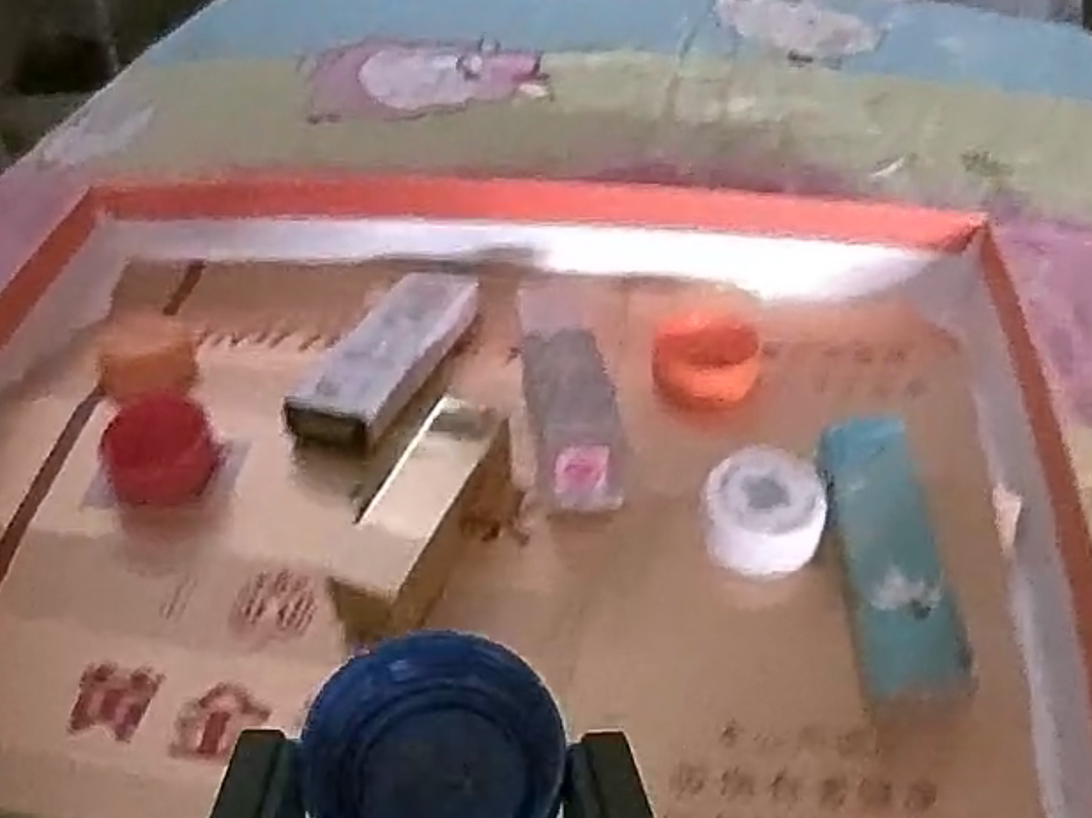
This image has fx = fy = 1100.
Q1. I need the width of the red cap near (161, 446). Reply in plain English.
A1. 2.9 centimeters

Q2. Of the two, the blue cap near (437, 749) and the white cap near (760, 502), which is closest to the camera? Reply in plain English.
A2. The blue cap is closer.

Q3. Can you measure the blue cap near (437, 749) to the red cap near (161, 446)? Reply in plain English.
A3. 17.3 centimeters

